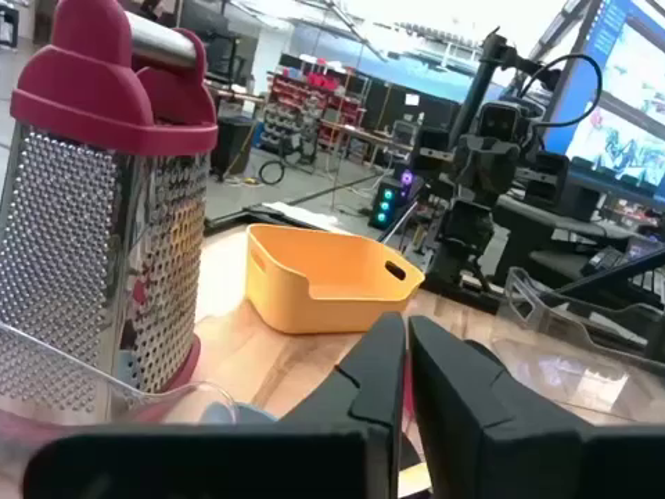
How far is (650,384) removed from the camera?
1.701 ft

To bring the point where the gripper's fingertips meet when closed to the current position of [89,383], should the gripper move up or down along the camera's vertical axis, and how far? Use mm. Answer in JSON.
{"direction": "down", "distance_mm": 59}

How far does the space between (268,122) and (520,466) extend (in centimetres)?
442.4

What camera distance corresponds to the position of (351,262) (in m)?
0.659

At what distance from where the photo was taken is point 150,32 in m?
0.270

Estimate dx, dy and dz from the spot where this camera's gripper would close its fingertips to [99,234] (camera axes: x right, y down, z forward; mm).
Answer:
(-149, -28, 152)

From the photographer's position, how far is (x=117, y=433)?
0.037 metres

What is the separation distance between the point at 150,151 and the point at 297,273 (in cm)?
23.7

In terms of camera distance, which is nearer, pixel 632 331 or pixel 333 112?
pixel 632 331

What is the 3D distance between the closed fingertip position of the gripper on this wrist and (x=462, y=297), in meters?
0.662

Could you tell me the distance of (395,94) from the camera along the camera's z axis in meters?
4.097

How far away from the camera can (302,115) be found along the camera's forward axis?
165.83 inches

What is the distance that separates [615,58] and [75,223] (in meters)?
1.064

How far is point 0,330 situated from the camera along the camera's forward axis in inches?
10.79

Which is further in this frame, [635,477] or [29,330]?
[29,330]

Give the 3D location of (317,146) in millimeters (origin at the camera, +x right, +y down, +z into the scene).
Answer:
(-129, -973, 4266)

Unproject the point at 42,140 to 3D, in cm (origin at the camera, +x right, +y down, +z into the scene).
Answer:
(-15.5, -5.8, 25.0)

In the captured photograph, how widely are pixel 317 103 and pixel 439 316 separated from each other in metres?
3.821

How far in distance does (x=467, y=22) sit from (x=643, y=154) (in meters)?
3.621

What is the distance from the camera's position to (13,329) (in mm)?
271

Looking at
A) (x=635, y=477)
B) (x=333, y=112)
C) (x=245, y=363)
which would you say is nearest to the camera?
(x=635, y=477)

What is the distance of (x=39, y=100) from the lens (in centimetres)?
24.3

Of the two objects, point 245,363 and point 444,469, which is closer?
point 444,469

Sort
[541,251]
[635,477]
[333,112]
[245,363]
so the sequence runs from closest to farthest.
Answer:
1. [635,477]
2. [245,363]
3. [541,251]
4. [333,112]

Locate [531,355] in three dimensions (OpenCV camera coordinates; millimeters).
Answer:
(250, 133, 544)

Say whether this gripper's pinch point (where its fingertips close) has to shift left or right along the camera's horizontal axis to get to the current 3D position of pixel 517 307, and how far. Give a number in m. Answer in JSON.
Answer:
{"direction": "right", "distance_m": 0.239}

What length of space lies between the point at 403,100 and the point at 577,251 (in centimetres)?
329.1
